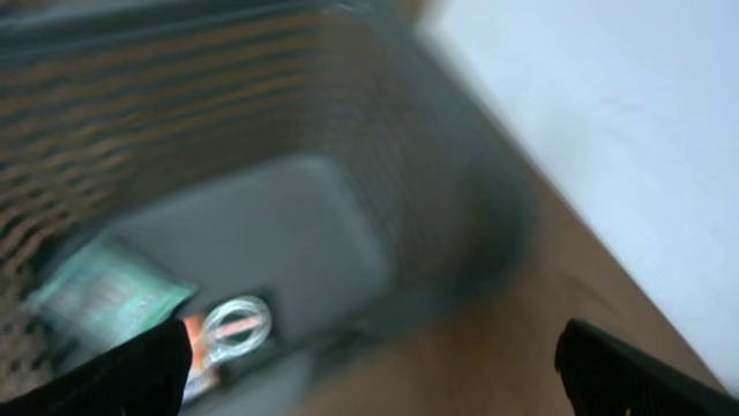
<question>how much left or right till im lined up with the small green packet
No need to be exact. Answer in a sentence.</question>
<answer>The side offset from the fingertips to the small green packet works out to 11 inches left.</answer>
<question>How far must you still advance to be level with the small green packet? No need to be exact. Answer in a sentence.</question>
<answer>The along-axis distance from the fingertips to the small green packet works out to 9 inches.</answer>
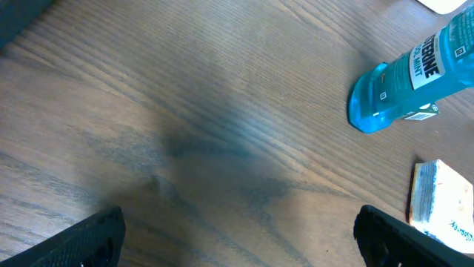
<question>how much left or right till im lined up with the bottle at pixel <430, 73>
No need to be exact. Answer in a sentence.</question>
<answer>The side offset from the fingertips to the bottle at pixel <430, 73> works out to 6 inches right.</answer>
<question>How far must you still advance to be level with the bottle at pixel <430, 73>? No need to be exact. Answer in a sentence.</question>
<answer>The along-axis distance from the fingertips to the bottle at pixel <430, 73> works out to 4 inches.</answer>
